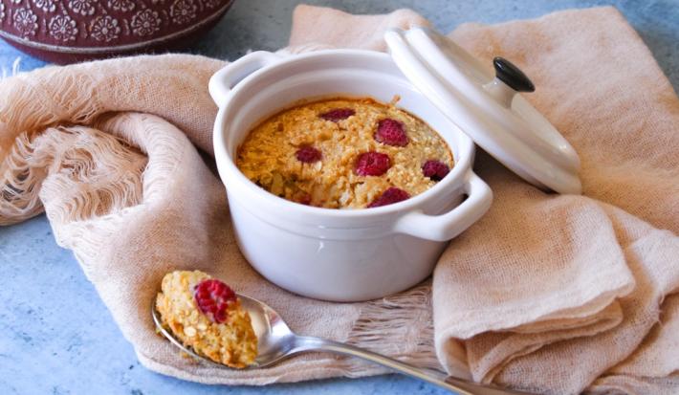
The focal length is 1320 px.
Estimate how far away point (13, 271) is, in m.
0.541
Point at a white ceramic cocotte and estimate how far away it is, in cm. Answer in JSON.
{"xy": [328, 231], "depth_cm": 49.2}
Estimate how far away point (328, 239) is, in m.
0.495
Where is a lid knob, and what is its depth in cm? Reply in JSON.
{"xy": [507, 82], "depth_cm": 52.1}
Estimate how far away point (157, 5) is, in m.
0.601
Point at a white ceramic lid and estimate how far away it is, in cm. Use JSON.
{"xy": [488, 106], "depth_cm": 51.1}
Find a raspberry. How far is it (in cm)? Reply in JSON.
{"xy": [214, 299], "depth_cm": 49.3}
